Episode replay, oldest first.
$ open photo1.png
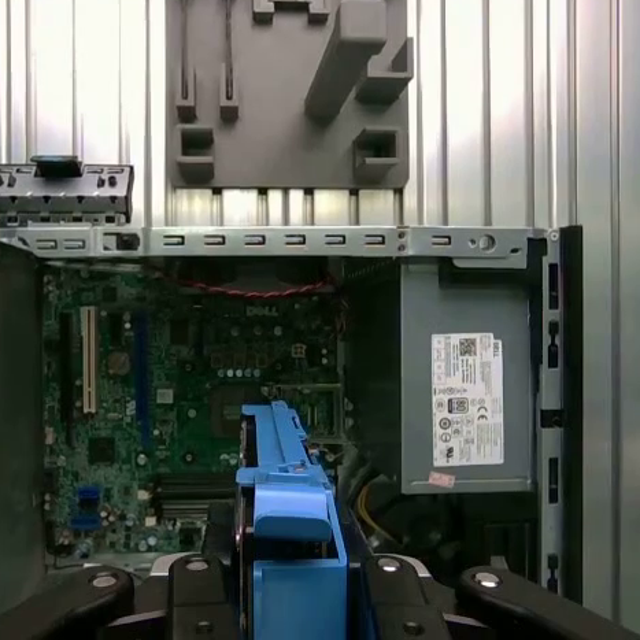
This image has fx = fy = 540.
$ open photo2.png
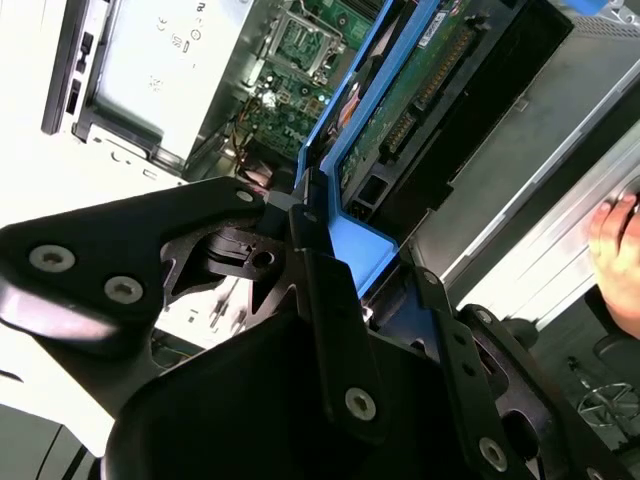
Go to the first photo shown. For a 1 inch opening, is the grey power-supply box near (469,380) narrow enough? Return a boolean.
False
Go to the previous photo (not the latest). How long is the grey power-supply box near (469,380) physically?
4.7 inches
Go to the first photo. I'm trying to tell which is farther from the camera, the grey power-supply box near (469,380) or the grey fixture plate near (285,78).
The grey fixture plate
